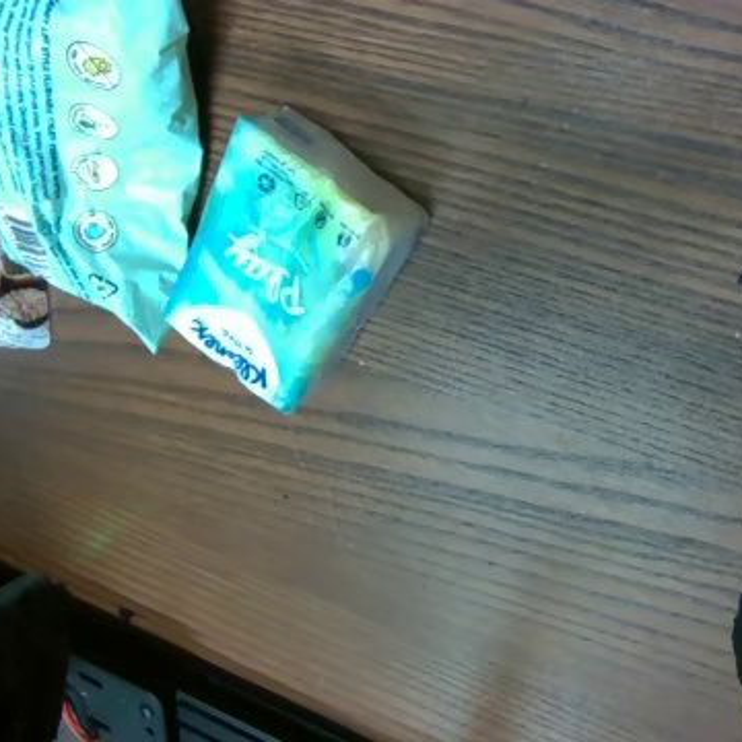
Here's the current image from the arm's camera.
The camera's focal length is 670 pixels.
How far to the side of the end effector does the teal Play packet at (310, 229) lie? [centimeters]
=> left: 2.8 centimeters
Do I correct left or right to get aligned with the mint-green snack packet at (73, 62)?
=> left
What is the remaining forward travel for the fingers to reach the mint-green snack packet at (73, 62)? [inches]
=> 4.3 inches
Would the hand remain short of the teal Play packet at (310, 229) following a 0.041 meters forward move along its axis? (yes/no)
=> yes
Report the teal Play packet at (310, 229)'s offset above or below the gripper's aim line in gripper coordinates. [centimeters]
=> up: 3.2 centimeters
